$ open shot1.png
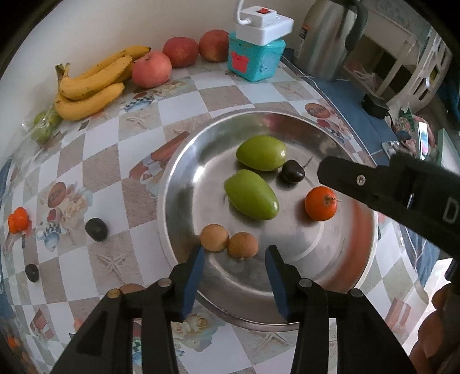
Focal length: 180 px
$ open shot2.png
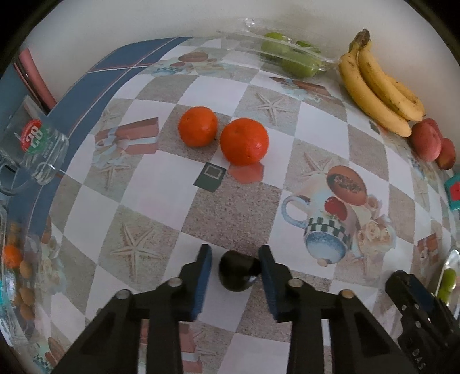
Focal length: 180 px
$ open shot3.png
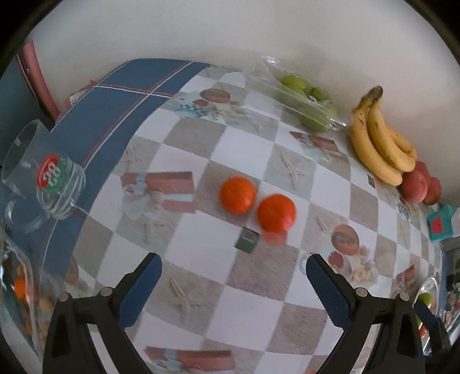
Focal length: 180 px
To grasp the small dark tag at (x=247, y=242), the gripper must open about 2.1 cm.
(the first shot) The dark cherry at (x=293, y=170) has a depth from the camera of 17.8 cm.
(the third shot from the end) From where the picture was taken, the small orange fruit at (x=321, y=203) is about 15.8 cm away.
